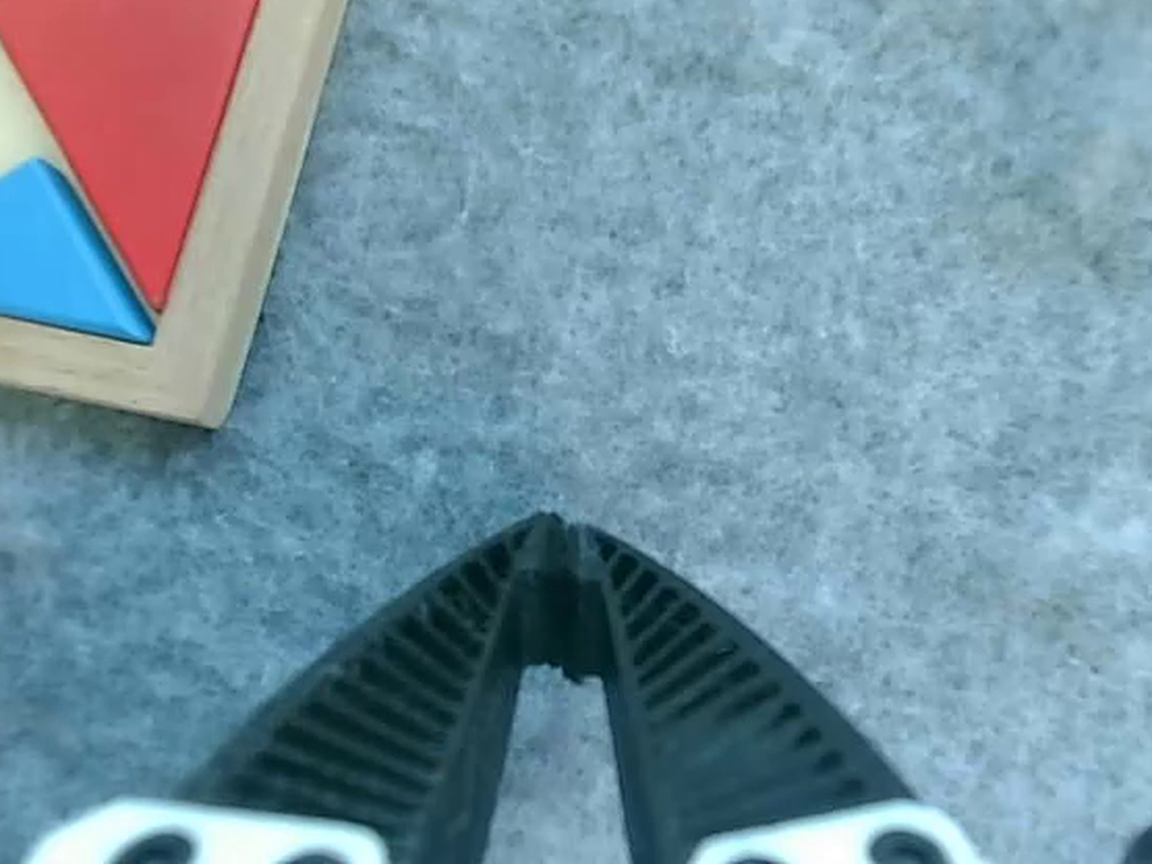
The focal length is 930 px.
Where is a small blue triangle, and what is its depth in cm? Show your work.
Pixel: (23, 253)
Opposite edges: (36, 320), (65, 180)
Apparent size = √((65 - 36)² + (320 - 180)²) = 143 px
True size ≈ 2.2 cm
Depth = focal length · true size / apparent size = 930 · 2.2 / 143 = 14.3 cm
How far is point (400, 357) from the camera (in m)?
0.145
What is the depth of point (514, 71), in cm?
15.4
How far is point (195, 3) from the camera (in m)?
0.146
